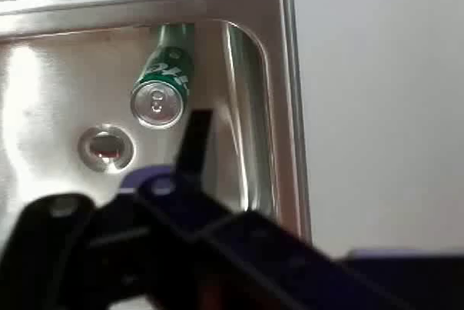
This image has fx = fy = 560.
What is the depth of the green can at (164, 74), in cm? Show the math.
Real span ≈ 5.1 cm
Edges: (143, 70), (190, 80)
Apparent span = √((190 − 143)² + (80 − 70)²) = 48 px
Depth = focal length × real span ÷ apparent span = 560 × 5.1 ÷ 48 = 59.5 cm
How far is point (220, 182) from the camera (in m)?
0.70
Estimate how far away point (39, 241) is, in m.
0.10
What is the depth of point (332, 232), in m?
0.62
